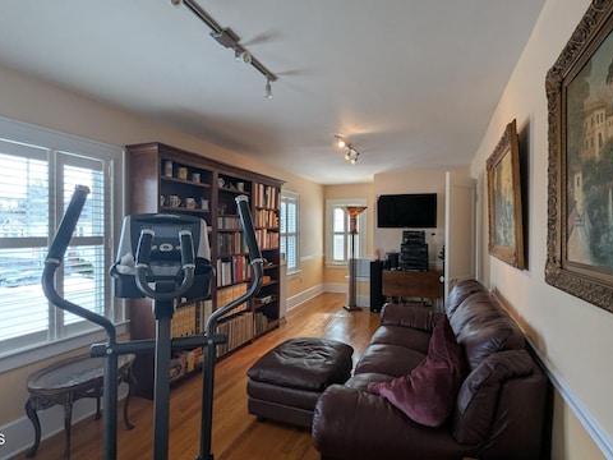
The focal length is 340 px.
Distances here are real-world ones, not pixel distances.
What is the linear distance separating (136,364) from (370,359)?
1.95m

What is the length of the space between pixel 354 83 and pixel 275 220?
8.91 feet

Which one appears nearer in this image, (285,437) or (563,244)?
(563,244)

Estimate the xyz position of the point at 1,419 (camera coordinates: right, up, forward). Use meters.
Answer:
(-1.89, -1.18, 2.10)

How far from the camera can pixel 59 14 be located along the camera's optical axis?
1593 millimetres

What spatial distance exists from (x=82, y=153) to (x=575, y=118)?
2.93 m

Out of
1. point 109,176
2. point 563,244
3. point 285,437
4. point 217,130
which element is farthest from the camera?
point 217,130

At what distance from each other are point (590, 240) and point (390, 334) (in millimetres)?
2187

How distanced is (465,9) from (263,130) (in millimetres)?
2208

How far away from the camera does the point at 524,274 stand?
1916 mm

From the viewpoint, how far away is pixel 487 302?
240cm

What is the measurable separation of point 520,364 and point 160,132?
10.7ft

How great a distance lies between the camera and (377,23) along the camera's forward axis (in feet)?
5.42

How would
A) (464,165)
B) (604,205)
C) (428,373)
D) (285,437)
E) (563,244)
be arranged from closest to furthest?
(604,205), (563,244), (428,373), (285,437), (464,165)

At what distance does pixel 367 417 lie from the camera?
156 centimetres

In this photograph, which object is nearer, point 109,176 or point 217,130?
point 109,176

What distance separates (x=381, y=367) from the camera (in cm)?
234

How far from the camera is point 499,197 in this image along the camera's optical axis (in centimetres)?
245

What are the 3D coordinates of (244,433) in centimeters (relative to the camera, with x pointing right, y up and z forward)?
(-43, -141, 235)

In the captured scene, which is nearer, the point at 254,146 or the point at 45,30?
the point at 45,30

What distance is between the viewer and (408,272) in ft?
17.6

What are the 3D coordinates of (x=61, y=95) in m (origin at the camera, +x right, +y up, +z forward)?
(-1.75, 0.96, 2.42)

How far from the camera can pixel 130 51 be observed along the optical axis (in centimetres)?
192
